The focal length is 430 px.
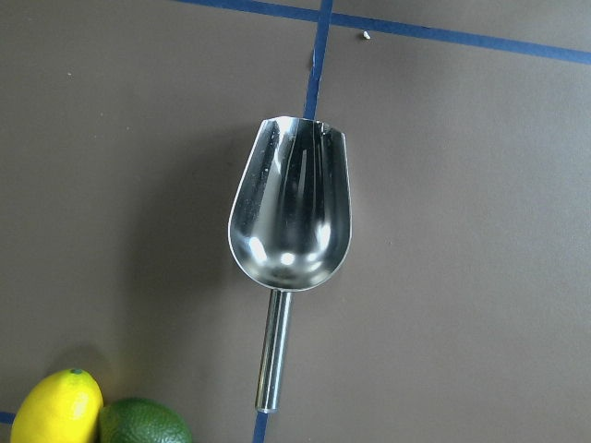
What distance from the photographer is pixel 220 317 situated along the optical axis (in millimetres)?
386

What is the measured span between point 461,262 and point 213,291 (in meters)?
0.224

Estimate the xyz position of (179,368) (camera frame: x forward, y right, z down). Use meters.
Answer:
(0.388, -0.106, 0.135)

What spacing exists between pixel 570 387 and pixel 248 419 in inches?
11.58

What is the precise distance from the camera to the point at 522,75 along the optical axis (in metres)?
0.378

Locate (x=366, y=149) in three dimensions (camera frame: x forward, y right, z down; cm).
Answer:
(38.0, 6.2, -6.3)

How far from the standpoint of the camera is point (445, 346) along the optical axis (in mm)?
386

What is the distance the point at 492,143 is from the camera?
0.380 m

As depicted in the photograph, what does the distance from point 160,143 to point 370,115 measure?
0.189m

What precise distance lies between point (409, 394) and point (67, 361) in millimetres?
312

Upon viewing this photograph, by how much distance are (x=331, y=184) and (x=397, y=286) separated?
113 millimetres

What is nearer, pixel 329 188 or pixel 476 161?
pixel 329 188

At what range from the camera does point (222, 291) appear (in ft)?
1.264

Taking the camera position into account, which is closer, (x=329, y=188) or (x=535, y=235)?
(x=329, y=188)

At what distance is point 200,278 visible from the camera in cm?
38.5

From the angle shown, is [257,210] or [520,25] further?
[520,25]

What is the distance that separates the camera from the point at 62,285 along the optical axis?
38.5cm

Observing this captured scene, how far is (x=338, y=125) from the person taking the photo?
1.246 ft

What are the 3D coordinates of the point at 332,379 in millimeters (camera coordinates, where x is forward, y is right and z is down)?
(387, 33, 145)

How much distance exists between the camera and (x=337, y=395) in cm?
38.8

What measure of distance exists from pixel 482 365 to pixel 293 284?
19.6 cm
